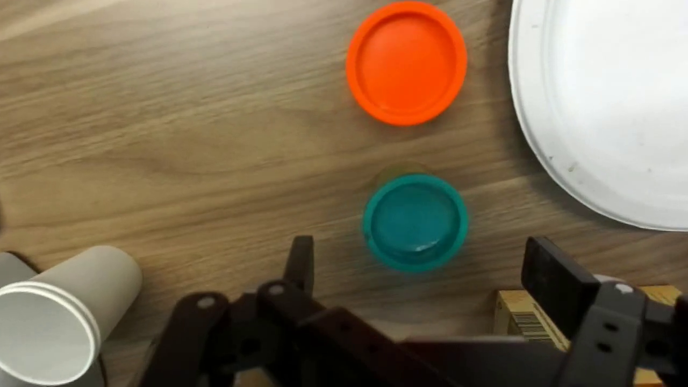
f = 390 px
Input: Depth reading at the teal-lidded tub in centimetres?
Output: 21.8
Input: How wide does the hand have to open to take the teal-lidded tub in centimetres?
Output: 5.6
